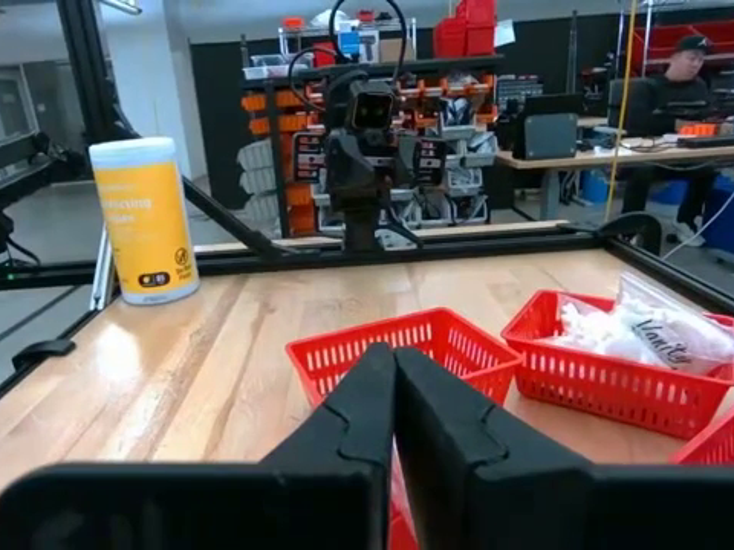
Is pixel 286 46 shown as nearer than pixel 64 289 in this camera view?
No

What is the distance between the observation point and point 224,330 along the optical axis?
1.838ft

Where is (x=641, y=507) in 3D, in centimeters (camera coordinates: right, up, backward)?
(1.9, -1.7, -3.6)

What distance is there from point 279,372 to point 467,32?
2104 millimetres

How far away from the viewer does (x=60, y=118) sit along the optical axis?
4.226m

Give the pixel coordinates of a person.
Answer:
(684, 61)

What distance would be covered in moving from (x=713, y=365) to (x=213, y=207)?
61.6 centimetres

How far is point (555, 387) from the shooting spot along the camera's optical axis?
38.9 centimetres

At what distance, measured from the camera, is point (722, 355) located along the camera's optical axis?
34.1 centimetres

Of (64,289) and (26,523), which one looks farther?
(64,289)

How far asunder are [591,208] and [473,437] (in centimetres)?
360.1

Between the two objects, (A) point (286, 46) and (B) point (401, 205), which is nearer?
(B) point (401, 205)

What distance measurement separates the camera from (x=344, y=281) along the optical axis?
2.240 feet

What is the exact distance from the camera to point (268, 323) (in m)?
0.572

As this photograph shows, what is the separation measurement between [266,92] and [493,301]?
7.411ft

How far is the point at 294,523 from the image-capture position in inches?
1.38

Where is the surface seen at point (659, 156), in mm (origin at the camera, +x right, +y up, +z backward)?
(1218, 495, -2118)

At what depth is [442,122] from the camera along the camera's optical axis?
7.272 feet
